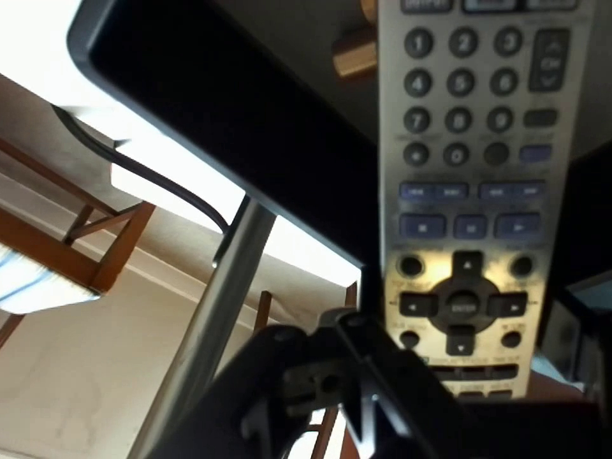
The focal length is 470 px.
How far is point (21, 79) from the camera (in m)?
0.23
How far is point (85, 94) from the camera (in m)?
0.23
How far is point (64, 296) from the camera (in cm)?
115.1
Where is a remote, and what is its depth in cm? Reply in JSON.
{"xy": [468, 210], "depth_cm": 12.7}
